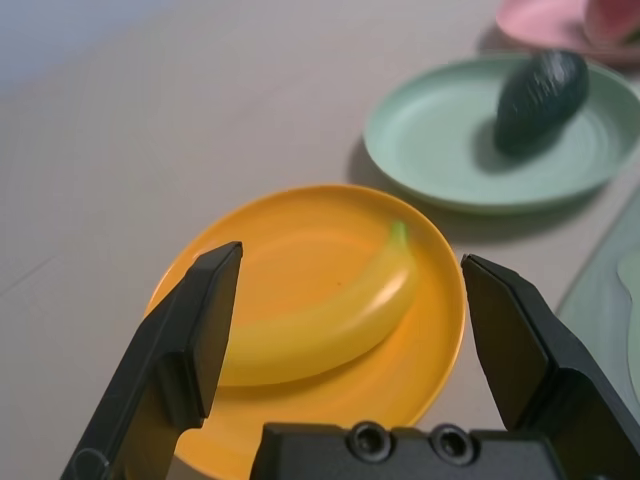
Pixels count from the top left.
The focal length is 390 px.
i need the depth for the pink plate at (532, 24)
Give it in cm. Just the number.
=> 37.8
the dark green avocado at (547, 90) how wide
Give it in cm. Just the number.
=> 4.9
